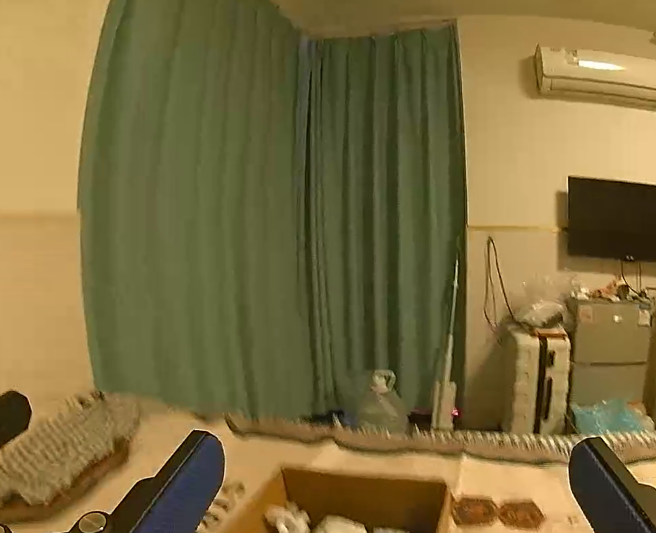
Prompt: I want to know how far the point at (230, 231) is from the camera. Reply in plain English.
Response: Estimated at 1.71 metres.

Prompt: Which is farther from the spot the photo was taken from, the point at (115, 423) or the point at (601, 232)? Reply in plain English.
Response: The point at (601, 232) is the farther one.

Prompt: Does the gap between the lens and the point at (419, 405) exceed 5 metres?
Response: No.

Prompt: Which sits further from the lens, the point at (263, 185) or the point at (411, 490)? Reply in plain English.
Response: The point at (263, 185) sits farther back.

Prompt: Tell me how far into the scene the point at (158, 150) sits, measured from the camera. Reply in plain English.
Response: I'd say 1.28 metres.

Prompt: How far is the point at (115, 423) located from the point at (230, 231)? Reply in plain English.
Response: About 1.03 metres.

